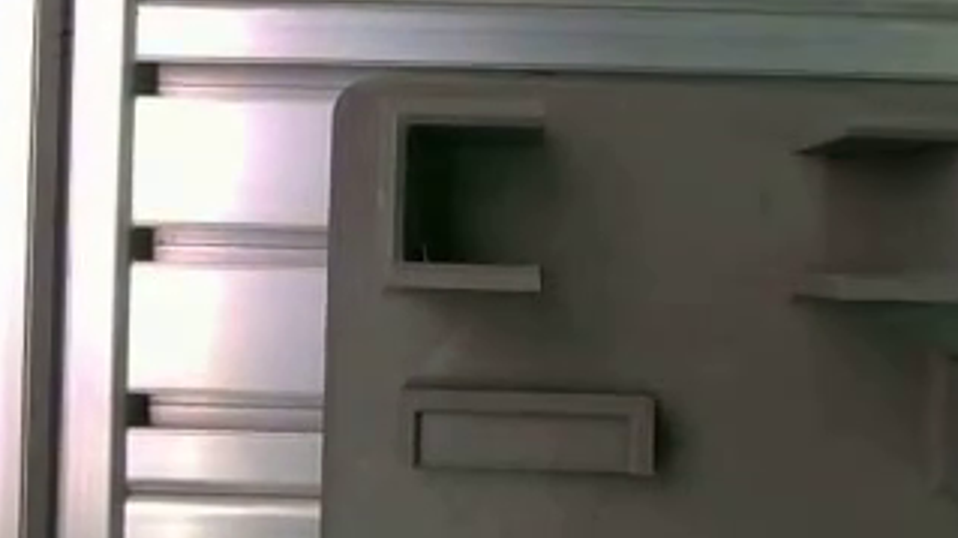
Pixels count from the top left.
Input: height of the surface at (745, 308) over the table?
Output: ~0 millimetres
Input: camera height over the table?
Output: ~281 millimetres
